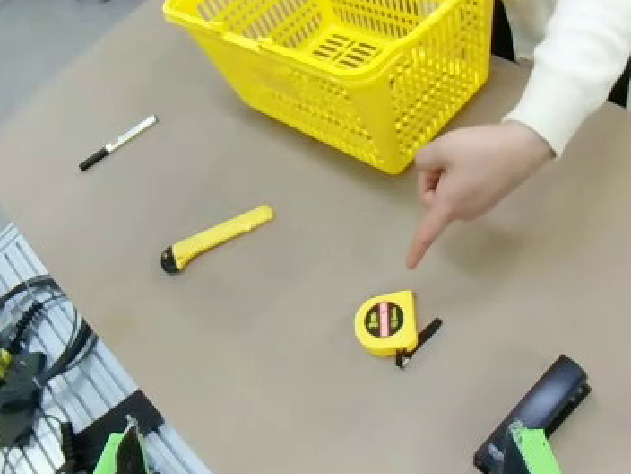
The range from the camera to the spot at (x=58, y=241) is 85.3 centimetres.
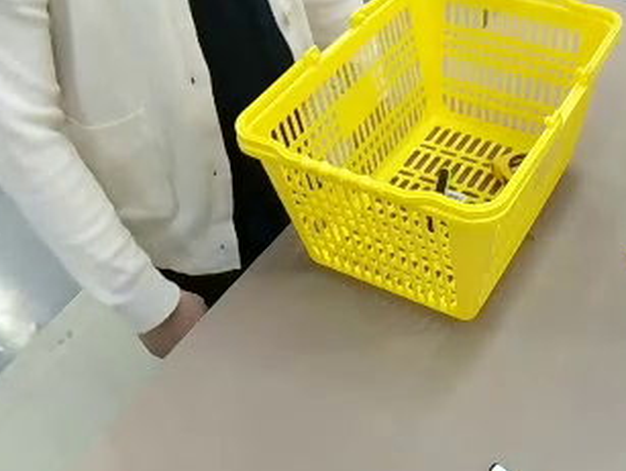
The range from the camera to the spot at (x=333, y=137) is 76.3 centimetres.
